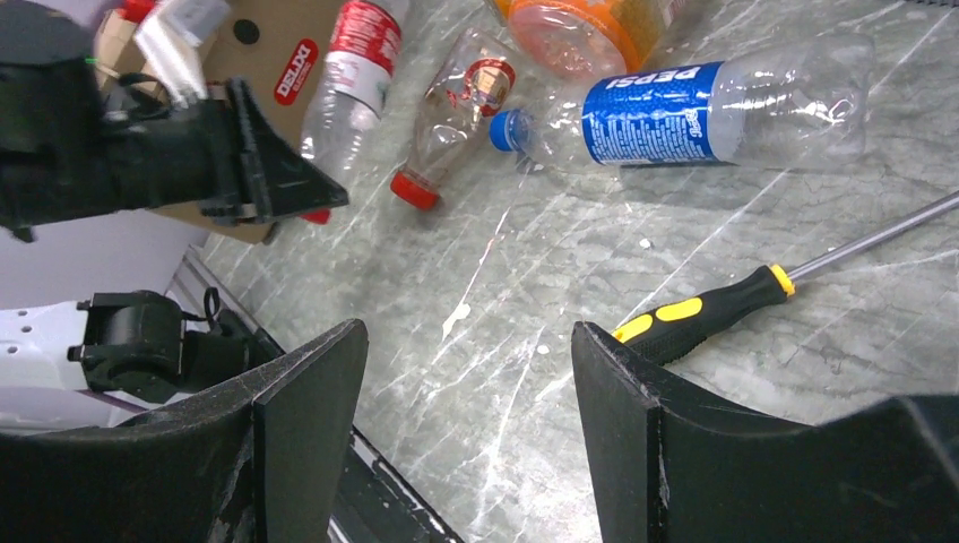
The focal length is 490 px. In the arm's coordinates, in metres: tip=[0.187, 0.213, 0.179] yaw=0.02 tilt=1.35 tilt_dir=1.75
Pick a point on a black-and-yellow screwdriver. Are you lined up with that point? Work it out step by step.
Black-and-yellow screwdriver: at (702, 318)
Going straight down, the gripper lands at: (659, 404)
Gap right in the image ≈ 0.037 m
Gap up in the image ≈ 0.036 m
Image right, in the arm's axes = (cos(yaw), sin(yaw)) = (cos(0.02), sin(0.02)) = (1.000, 0.020)
Image up, in the arm's axes = (-sin(yaw), cos(yaw)) = (-0.020, 1.000)
Move = gap right × image right + gap up × image up = 0.037 × (1.000, 0.020) + 0.036 × (-0.020, 1.000) = (0.036, 0.037) m
New position = tip + move = (0.187, 0.213) + (0.036, 0.037) = (0.223, 0.250) m
Length of the move = √(0.036² + 0.037²) = 0.052 m
Lined up (within 0.02 m)? 0.052 ≥ 0.02, so no
